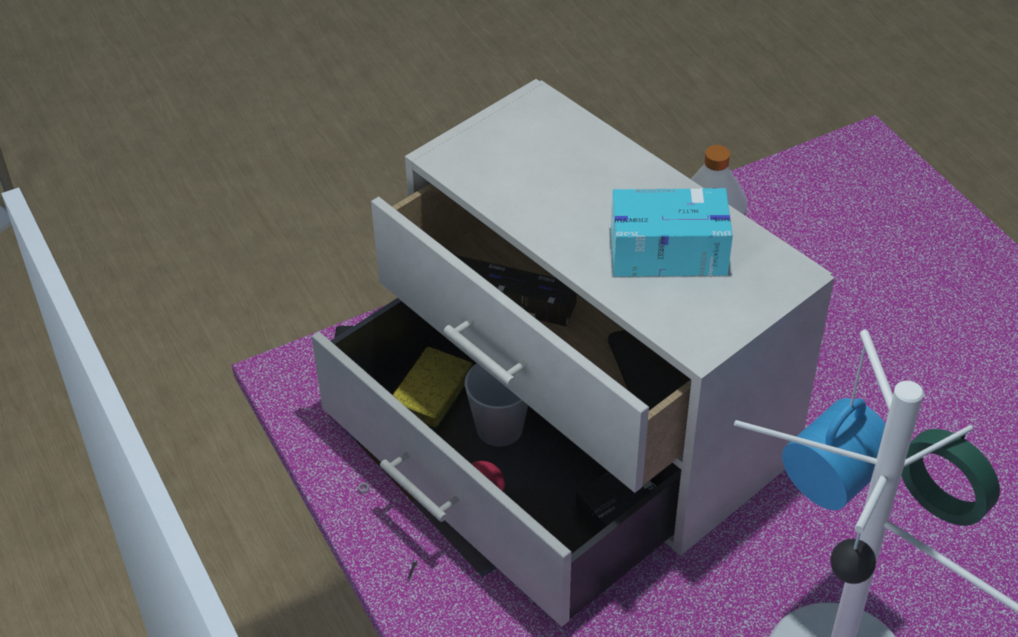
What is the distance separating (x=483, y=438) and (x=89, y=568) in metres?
1.292

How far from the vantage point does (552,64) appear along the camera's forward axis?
401.8 centimetres

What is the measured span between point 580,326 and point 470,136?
26.9 cm

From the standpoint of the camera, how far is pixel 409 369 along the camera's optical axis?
82.01 inches

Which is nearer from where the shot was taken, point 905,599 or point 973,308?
point 905,599

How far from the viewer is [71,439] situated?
3.197 m

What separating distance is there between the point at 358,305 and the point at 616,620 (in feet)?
5.635

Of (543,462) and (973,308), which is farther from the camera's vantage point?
(973,308)

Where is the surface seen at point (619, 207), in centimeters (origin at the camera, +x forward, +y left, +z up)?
(174.8, -12.3, 12.3)

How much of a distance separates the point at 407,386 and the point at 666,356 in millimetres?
452

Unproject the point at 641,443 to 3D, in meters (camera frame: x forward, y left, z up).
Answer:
(1.689, -0.142, -0.133)

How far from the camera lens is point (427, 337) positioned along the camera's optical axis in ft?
6.895

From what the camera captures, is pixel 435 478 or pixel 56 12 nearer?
pixel 435 478

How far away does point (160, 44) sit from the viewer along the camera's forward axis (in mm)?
4093

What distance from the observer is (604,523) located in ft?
6.156

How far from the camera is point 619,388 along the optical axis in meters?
1.670

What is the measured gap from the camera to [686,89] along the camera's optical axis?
12.939 feet

